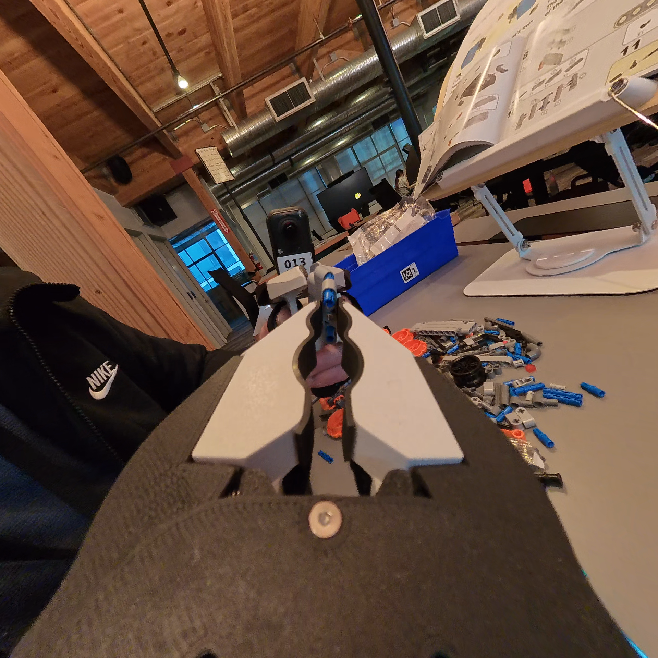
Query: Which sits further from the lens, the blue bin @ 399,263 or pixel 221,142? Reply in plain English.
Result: I think pixel 221,142.
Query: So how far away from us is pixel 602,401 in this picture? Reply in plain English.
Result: Its depth is about 19.9 cm.
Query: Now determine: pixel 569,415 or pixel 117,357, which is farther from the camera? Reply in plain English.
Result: Pixel 117,357, it's more distant.
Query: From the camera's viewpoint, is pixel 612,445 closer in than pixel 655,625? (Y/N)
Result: N
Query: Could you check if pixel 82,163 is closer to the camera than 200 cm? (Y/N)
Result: N
